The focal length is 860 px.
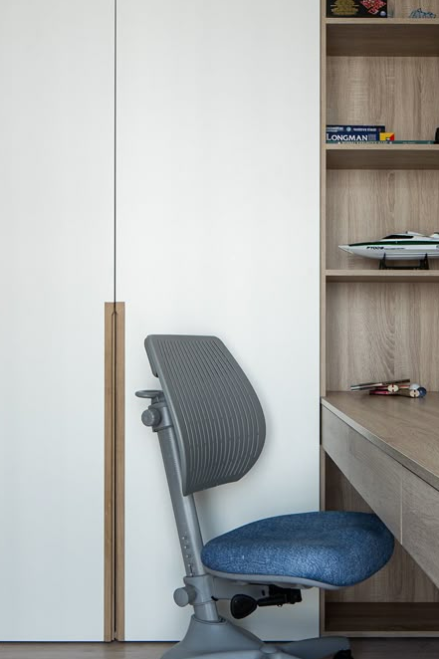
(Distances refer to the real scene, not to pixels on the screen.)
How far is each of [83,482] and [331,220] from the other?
1.22 m

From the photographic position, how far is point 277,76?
271 cm

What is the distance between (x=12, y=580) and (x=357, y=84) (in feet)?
6.63

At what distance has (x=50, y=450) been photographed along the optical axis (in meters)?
2.74

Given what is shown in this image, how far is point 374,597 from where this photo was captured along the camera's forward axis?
2.99 m

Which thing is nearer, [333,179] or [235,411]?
[235,411]

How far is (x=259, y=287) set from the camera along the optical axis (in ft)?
8.93

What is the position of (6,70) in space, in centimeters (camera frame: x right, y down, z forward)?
(-68, -82, 272)

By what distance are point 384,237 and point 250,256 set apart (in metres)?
0.51

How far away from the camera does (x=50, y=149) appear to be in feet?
8.92

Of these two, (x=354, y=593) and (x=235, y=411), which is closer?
(x=235, y=411)

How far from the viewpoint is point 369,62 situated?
3016mm

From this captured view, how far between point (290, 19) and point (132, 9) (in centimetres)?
50

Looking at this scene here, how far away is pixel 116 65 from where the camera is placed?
2.71m

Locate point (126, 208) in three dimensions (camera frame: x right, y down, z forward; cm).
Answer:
(-29, -38, 272)

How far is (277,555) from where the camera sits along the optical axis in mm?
2048

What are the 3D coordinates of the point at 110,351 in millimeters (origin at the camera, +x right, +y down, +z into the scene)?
(-341, 69, 2729)

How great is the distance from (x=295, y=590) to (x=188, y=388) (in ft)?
1.91

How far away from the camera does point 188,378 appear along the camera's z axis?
2.35 metres

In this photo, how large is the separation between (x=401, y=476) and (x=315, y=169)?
1.47 m
